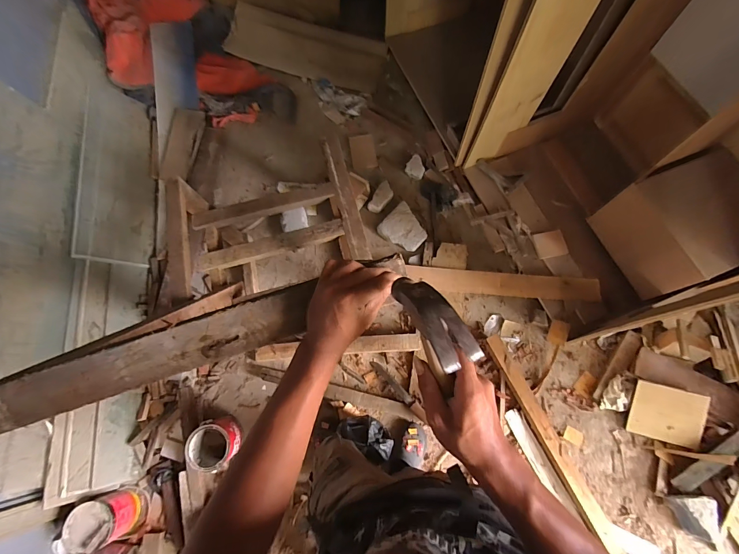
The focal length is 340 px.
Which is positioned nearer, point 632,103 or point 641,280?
point 641,280

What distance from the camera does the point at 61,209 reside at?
4.361ft

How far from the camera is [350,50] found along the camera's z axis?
6.151ft

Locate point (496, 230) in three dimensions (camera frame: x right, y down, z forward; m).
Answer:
(0.563, -0.209, 1.492)

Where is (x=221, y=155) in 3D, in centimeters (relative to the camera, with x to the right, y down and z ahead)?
(-74.4, -61.1, 168.1)

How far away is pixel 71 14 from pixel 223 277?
157.9cm

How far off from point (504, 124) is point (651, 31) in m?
0.637

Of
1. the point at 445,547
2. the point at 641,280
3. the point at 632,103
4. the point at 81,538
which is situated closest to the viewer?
the point at 445,547

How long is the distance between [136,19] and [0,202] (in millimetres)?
1244

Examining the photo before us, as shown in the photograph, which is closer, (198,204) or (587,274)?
(198,204)

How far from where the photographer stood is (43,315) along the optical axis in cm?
120.7

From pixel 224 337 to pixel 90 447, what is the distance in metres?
1.210

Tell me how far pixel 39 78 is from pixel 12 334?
110.2 centimetres

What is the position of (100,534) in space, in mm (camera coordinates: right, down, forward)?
(-871, 836, 1087)

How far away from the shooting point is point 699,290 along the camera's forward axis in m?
1.112

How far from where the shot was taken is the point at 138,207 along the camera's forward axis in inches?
61.84

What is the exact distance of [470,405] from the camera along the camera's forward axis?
33.5cm

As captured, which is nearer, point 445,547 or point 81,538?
point 445,547

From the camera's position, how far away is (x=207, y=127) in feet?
5.696

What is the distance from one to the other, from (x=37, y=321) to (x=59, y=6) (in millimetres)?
1440

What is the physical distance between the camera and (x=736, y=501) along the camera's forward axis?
3.801ft

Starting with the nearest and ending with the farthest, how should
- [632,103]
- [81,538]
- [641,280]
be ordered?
1. [81,538]
2. [641,280]
3. [632,103]

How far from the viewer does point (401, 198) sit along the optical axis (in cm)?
163.0
